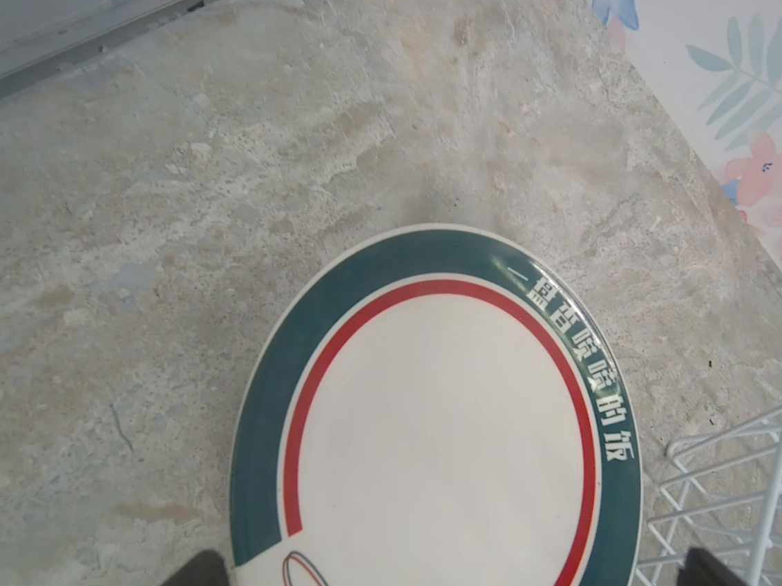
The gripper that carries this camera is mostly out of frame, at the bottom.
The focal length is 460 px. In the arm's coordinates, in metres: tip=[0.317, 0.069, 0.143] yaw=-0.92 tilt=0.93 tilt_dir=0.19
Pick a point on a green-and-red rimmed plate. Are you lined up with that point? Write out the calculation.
Green-and-red rimmed plate: at (439, 457)
Spot straight below the gripper: (314, 534)
Error right in the image ≈ 0.058 m
Error up in the image ≈ 0.027 m
Image right, in the arm's axes = (cos(yaw), sin(yaw)) = (cos(-0.92), sin(-0.92)) = (0.606, -0.796)
Image up, in the arm's axes = (-sin(yaw), cos(yaw)) = (0.796, 0.606)
Move = error right · image right + error up · image up = 0.058 · (0.606, -0.796) + 0.027 · (0.796, 0.606) = (0.057, -0.030) m
Target = tip + move = (0.317, 0.069) + (0.057, -0.030) = (0.374, 0.039) m
Distance to move = √(0.057² + (-0.030)²) = 0.064 m
Lined up (within 0.02 m)? 0.064 ≥ 0.02, so no
